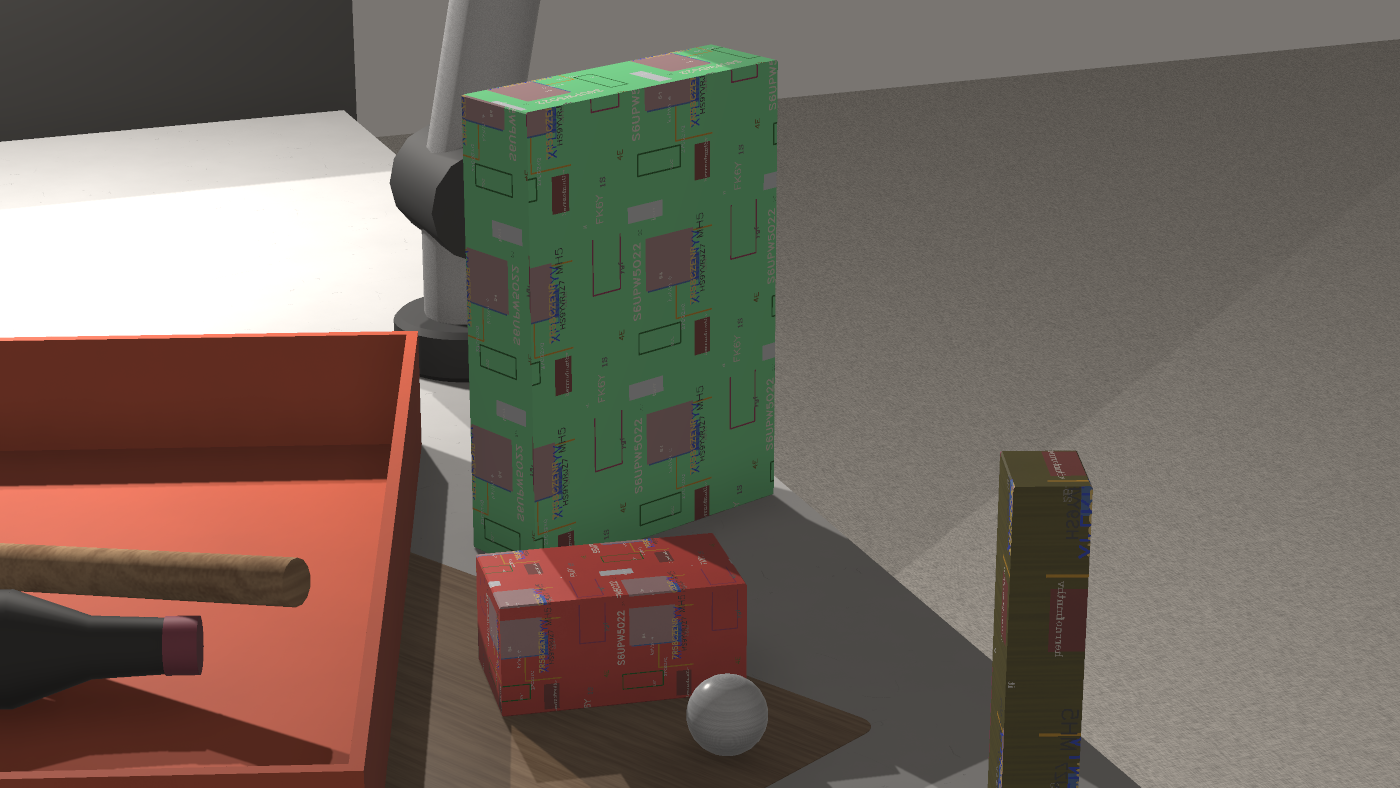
The Euclidean distance from the box @ 608,622 to point 870,605 measures 0.20 meters.
Measured point to point, point 590,151 and the ball @ 727,714 are 0.35 meters apart.
The camera's distance to point 356,551 is greater than its distance to the ball @ 727,714 by 0.26 meters.
In this image, the depth of the box @ 608,622 is roughly 1.46 meters.
The actual distance between point 443,146 and point 356,551 is close to 0.36 meters.
The picture puts point 870,605 at a depth of 1.60 meters.
Depth-wise, point 995,415 exceeds point 478,613 by 3.04 meters.
Comparing point 443,146 with point 736,681, the nearer to the camera is point 736,681.
